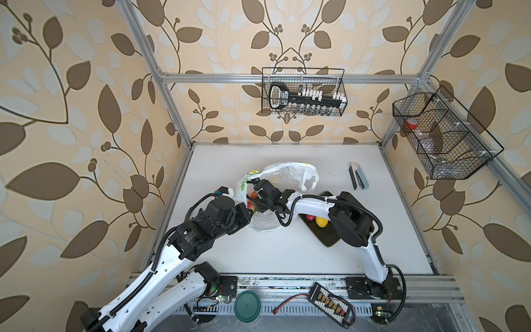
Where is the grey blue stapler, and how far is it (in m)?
(356, 175), 1.043 m
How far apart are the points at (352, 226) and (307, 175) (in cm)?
26.0
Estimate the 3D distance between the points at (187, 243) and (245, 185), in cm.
29.0
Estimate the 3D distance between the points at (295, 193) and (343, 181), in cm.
45.7
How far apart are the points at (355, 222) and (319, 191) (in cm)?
47.0
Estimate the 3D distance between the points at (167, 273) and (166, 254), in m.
0.040
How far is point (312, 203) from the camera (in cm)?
61.1
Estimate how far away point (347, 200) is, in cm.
55.4
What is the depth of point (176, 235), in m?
0.485
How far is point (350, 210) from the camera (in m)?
0.589
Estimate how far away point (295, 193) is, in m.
0.699
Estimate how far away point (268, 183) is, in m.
0.748
